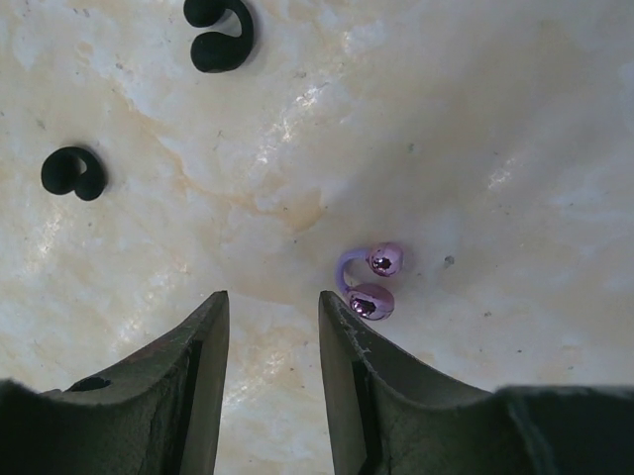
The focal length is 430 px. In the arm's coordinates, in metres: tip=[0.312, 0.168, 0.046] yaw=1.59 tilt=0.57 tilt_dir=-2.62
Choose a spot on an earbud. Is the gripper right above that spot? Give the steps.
Earbud: at (219, 49)
Spot straight below the gripper: (298, 263)
Error right in the image ~ -0.023 m
Error up in the image ~ 0.080 m
Image right, in the arm's axes = (cos(yaw), sin(yaw)) = (cos(1.59), sin(1.59)) = (-0.019, 1.000)
Image up, in the arm's axes = (-sin(yaw), cos(yaw)) = (-1.000, -0.019)
Move = error right * image right + error up * image up = -0.023 * (-0.019, 1.000) + 0.080 * (-1.000, -0.019) = (-0.080, -0.025) m
Goal = tip + move = (0.312, 0.168) + (-0.080, -0.025) = (0.232, 0.143) m
Length of the move = sqrt((-0.080)**2 + (-0.025)**2) = 0.084 m
Lined up (within 0.02 m)? 0.084 >= 0.02, so no
